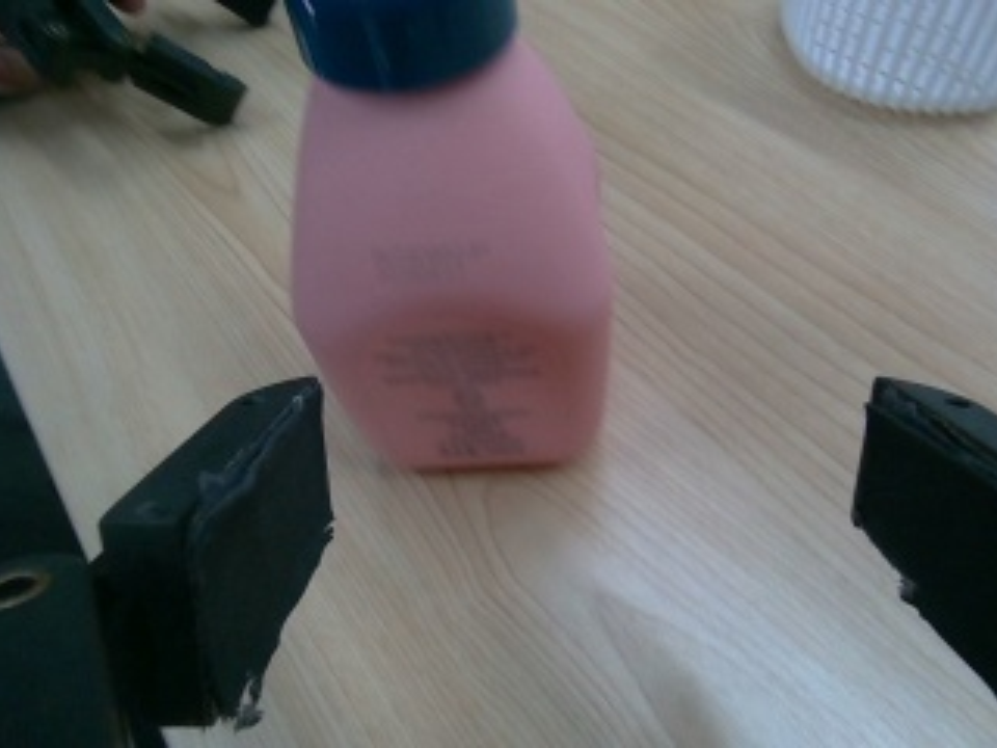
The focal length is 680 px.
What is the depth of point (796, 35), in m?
0.283
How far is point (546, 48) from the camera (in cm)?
31.7
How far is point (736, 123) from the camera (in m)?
0.274
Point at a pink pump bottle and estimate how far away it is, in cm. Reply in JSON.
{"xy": [453, 257], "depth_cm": 12.5}
